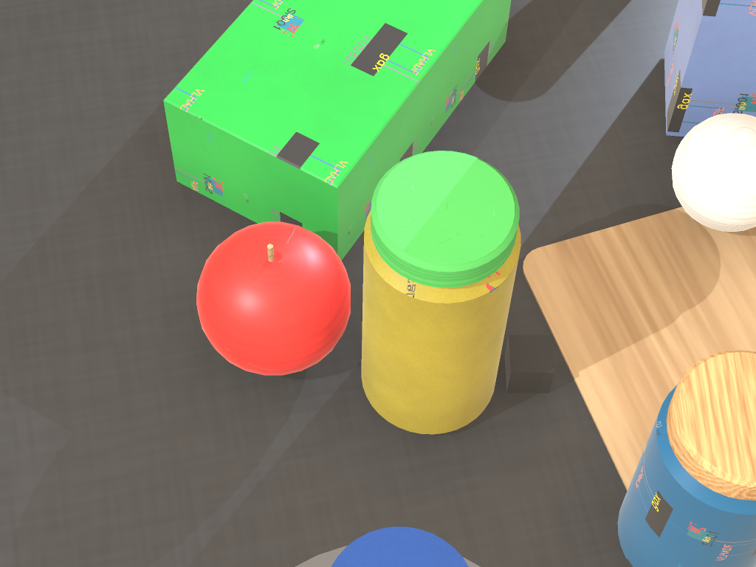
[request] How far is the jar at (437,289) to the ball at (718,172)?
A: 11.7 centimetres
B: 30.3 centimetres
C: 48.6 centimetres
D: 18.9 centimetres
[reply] D
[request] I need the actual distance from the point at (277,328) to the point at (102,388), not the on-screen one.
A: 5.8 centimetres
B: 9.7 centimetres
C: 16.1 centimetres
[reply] B
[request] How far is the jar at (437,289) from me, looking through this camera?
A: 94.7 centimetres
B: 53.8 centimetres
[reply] B
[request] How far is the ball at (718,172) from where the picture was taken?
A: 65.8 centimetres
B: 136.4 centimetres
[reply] A
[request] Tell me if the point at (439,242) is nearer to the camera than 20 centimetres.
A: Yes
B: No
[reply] B
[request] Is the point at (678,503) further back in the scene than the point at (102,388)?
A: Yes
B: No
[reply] B
